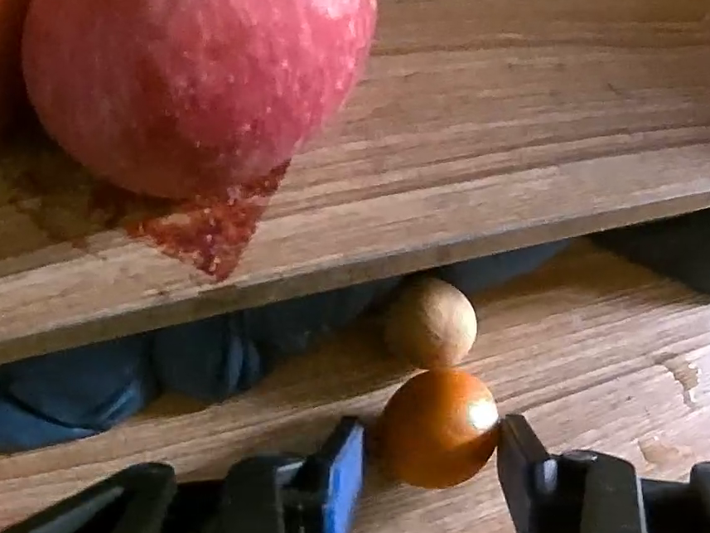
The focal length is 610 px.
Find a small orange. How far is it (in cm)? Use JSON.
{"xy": [437, 426], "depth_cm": 14.3}
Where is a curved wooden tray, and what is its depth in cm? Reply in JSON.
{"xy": [639, 11], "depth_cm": 18.4}
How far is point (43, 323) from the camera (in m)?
0.106
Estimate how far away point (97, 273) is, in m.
0.112
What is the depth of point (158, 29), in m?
0.080
